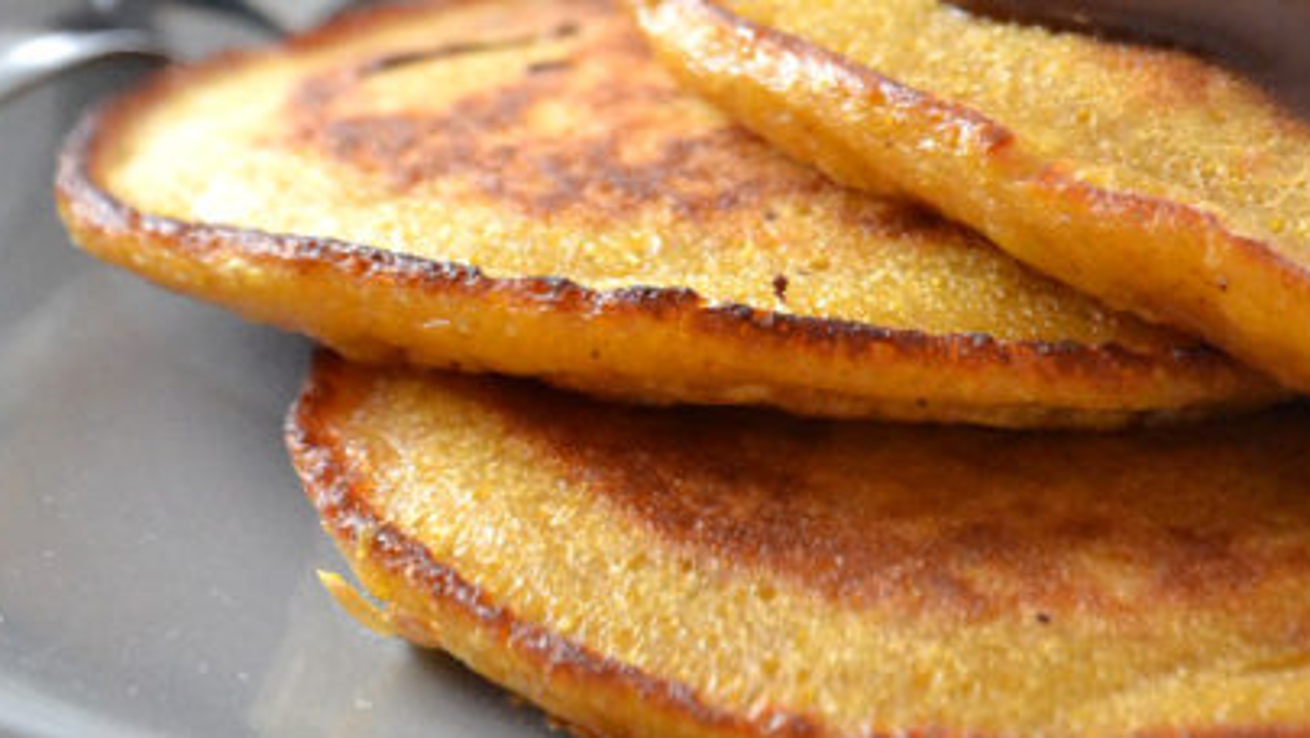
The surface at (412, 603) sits 352 mm from the camera.
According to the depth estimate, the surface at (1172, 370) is 353 mm from the camera.
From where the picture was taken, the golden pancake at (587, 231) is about 366 mm away.
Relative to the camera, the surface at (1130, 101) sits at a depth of 362 mm.
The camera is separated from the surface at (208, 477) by 375 mm.
